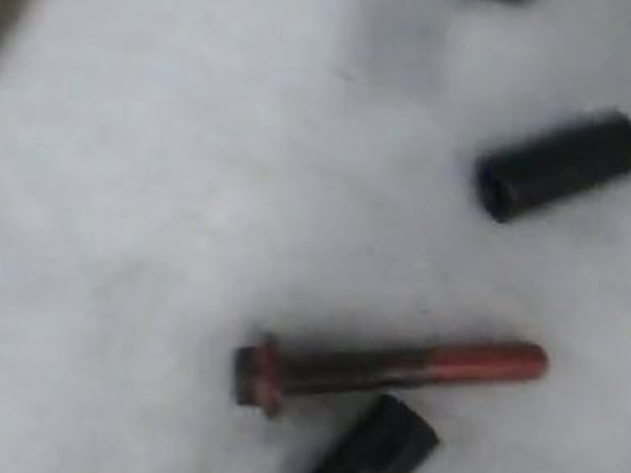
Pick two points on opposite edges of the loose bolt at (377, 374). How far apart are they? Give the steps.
Actual span ≈ 7.9 cm
Edges: (234, 374), (542, 374)
Span in pixels = 542 − 234 = 308 px
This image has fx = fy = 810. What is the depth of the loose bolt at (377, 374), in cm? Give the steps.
Depth = focal length × actual span ÷ span in pixels = 810 × 7.9 ÷ 308 = 20.8 cm
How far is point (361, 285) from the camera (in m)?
0.211
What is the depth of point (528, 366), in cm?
20.7
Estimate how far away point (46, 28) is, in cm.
20.8
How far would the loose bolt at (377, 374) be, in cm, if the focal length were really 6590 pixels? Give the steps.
Depth = focal length × actual span ÷ span in pixels = 6590 × 7.9 ÷ 308 = 169.0 cm
